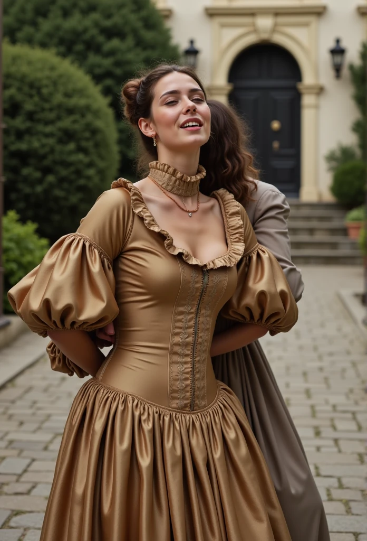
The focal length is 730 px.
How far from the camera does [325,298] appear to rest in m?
9.70

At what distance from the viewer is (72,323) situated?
6.75 feet

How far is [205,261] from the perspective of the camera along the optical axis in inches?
85.4

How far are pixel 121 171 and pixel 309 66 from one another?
4875 millimetres

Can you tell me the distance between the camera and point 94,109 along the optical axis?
10.4 m

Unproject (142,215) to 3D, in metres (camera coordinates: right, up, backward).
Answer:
(-0.12, 0.16, -2.10)

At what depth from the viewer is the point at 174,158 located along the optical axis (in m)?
2.22

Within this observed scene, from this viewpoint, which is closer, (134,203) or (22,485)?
(134,203)

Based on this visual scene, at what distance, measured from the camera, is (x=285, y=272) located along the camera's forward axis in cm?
241

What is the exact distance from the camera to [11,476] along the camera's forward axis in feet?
12.5

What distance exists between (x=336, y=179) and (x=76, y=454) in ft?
43.9

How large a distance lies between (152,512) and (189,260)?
71 centimetres

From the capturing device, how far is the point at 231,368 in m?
2.54

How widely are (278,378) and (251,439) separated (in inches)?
141

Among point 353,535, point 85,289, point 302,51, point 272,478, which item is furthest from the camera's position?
point 302,51

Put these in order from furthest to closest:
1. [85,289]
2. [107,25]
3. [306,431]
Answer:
[107,25] → [306,431] → [85,289]

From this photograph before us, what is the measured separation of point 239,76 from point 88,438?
14762 mm

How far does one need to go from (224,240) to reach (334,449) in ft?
7.91

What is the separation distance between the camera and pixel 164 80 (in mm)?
2209

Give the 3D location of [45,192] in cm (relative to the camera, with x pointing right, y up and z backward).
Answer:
(-192, 109, -1015)

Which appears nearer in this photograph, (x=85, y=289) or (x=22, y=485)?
(x=85, y=289)

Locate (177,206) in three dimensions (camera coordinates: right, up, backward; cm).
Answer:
(-2, 19, -223)

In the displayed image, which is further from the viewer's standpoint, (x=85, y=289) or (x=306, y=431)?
(x=306, y=431)
